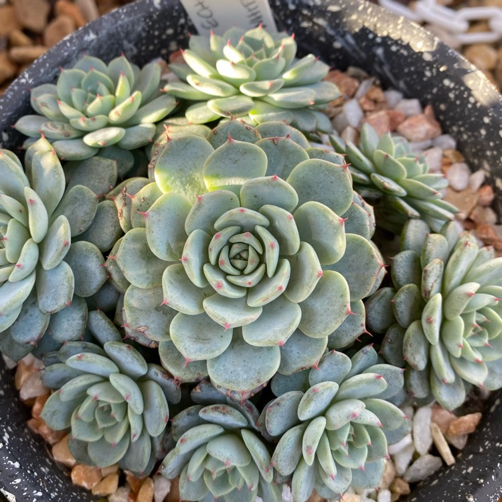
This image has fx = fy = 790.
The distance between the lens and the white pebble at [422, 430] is 33 cm.
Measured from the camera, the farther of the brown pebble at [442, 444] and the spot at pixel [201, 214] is the brown pebble at [442, 444].
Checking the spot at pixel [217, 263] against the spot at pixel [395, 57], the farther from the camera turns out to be the spot at pixel [395, 57].
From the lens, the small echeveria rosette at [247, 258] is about 29 cm away.
